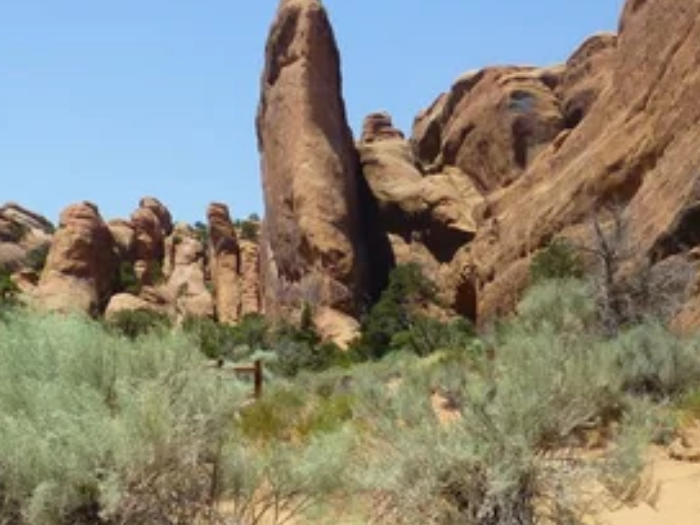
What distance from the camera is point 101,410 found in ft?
12.4

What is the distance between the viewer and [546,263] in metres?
24.4

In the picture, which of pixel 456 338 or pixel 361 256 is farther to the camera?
pixel 361 256

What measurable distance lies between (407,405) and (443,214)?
121 ft

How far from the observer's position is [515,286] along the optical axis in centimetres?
2827

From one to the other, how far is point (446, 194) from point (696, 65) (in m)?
20.2

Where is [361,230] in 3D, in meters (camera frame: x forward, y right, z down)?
(42.65, 0.49, -1.50)

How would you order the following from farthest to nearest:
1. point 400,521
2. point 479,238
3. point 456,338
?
1. point 479,238
2. point 456,338
3. point 400,521

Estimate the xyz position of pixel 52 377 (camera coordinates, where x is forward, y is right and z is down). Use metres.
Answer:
(4.10, -1.33, 0.51)

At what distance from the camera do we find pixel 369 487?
5.08 m

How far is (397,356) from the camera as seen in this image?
72.0 feet

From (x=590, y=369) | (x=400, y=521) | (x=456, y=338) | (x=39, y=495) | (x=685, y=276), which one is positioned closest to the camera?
(x=39, y=495)

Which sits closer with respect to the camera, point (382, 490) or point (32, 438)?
point (32, 438)

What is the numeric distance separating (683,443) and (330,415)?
3400mm

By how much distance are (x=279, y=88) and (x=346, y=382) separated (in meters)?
27.7

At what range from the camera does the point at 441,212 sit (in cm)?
4249

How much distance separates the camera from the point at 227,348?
102 ft

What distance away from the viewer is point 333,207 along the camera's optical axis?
39.7m

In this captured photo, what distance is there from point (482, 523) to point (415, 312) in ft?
95.7

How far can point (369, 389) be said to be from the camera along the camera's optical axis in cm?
768

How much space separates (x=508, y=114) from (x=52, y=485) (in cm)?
4053

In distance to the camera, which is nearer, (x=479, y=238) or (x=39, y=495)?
(x=39, y=495)

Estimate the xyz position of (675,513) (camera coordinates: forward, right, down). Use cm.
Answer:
(731, 245, 189)
